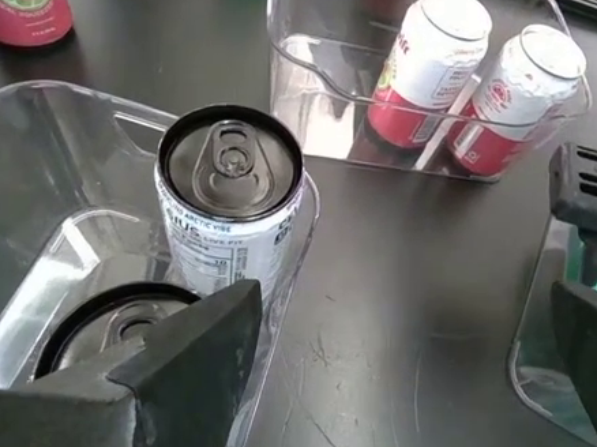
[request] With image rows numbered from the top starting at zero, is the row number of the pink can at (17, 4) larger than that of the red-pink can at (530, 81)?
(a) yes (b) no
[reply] b
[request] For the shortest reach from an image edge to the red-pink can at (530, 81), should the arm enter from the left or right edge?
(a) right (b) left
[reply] a
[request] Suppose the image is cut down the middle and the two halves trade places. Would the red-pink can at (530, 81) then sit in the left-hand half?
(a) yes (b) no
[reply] a
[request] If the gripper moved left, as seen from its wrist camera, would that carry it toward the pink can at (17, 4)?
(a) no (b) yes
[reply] b
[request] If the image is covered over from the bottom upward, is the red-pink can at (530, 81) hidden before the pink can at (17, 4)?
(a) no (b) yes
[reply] b
